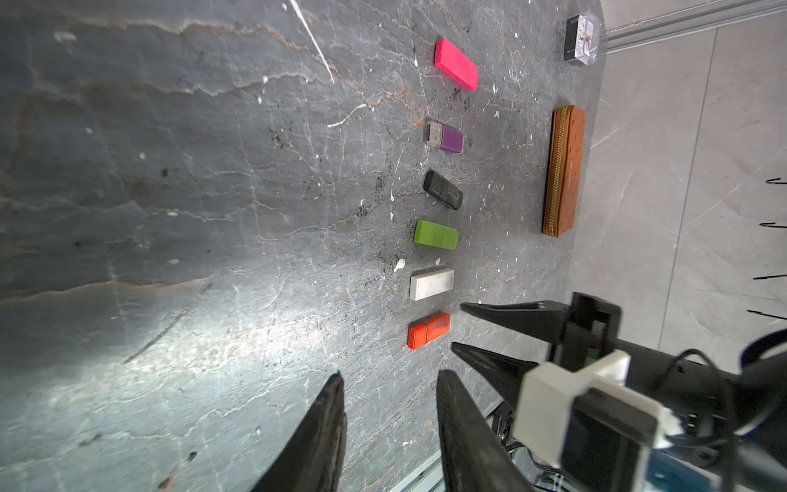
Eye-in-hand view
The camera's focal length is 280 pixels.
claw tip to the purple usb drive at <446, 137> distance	18.6 cm.
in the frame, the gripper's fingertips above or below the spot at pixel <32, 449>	Above.
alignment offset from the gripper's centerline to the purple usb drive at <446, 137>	4.5 cm to the right / 5.3 cm up.
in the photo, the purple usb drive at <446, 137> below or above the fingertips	Above.
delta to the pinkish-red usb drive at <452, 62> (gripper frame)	4.8 cm to the right / 10.4 cm up / 19.0 cm forward.
